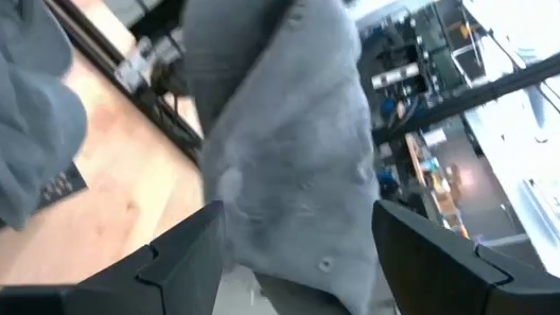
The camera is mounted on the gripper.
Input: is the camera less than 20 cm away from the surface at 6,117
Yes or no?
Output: no
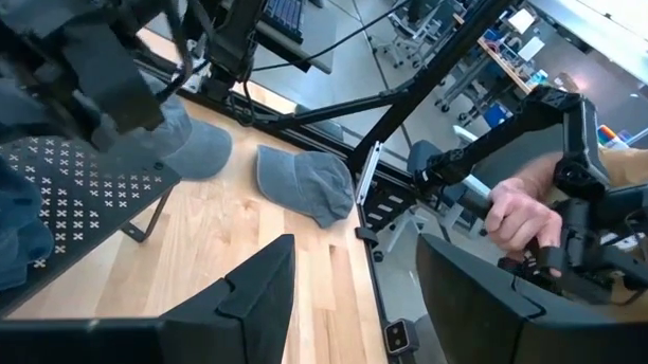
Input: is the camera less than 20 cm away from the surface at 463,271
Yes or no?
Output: yes
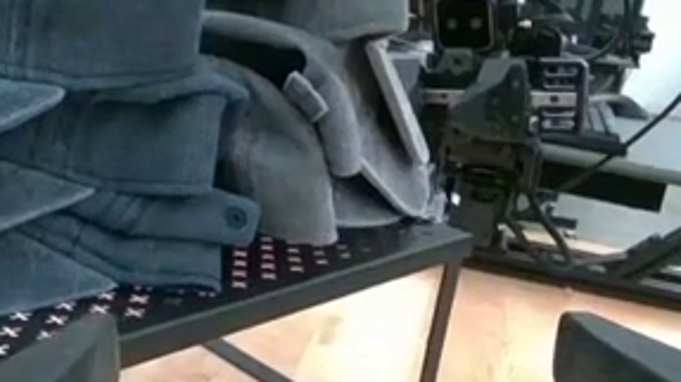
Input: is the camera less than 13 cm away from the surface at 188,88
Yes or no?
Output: no
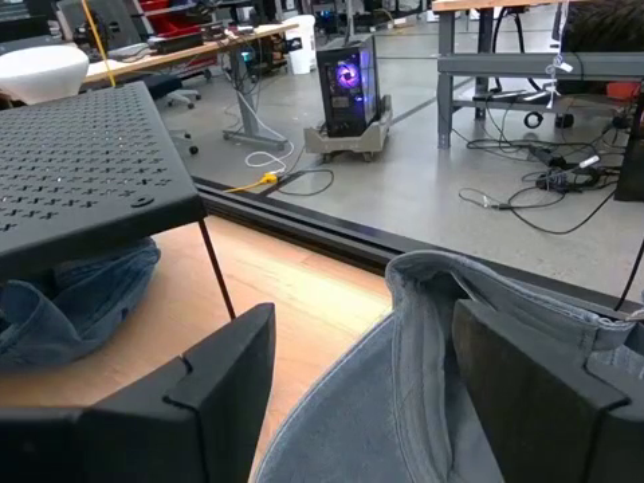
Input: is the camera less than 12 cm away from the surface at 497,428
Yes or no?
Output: yes
